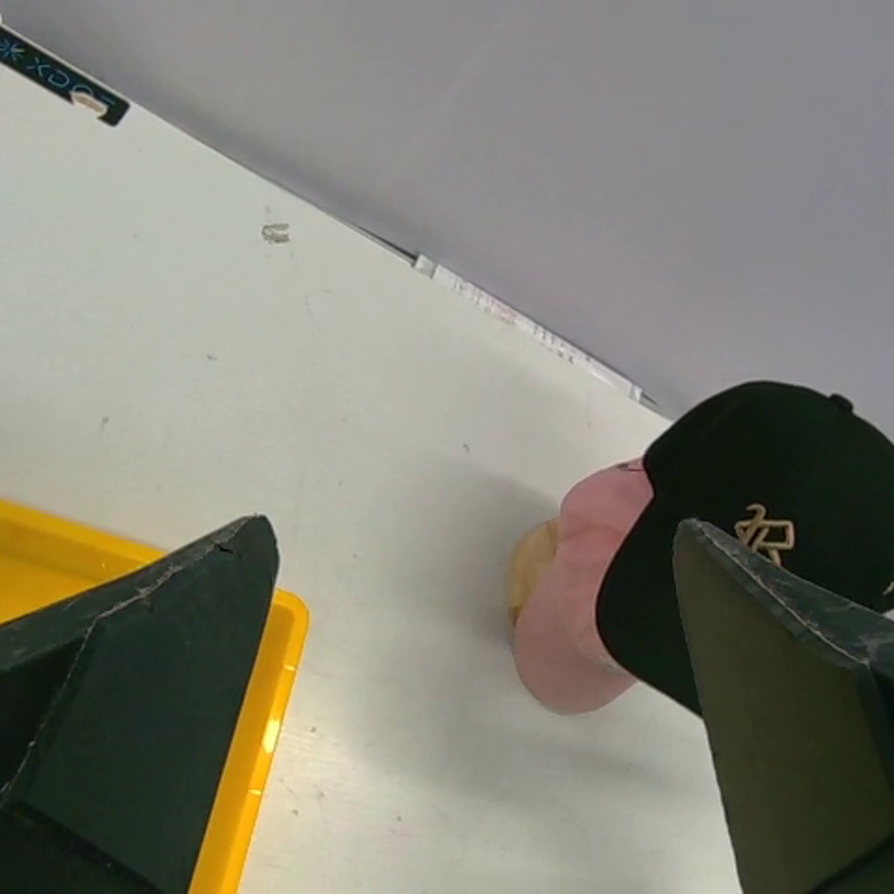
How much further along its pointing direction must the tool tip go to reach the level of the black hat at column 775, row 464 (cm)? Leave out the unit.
20.9

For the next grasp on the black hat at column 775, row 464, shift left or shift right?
right

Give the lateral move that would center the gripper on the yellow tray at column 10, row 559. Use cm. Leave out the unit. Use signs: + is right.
-30.8

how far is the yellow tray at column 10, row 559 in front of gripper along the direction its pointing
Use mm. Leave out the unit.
157

